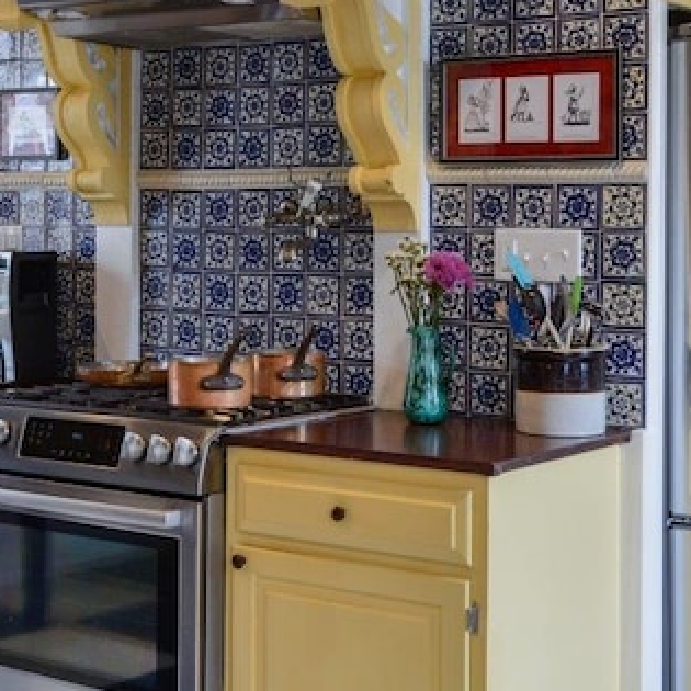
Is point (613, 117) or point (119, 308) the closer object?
point (613, 117)

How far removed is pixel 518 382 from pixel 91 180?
4.08ft

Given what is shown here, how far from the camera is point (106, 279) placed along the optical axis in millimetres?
3843

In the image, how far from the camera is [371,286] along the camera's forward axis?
3488mm

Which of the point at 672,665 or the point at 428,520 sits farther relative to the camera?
the point at 672,665

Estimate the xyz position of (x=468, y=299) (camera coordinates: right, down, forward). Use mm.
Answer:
(266, -101, 3368)

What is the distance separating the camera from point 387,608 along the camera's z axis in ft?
9.31

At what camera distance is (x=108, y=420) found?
10.2 ft

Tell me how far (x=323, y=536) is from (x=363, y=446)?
0.61 feet

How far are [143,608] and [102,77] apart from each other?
1.33 metres

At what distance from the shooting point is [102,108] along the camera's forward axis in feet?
12.1

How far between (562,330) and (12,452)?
118 cm

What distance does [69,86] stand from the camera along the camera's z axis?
3646 millimetres

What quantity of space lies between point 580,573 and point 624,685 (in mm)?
307

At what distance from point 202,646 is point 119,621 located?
0.21 metres

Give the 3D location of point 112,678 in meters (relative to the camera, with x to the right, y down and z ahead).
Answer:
(-0.47, 0.68, 3.13)

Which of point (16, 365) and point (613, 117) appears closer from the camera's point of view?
point (613, 117)

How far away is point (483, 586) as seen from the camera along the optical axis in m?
2.74

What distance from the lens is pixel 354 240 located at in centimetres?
351

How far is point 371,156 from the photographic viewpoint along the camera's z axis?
3271 millimetres

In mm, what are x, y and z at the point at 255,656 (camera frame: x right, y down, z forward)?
(-175, 600, 2992)
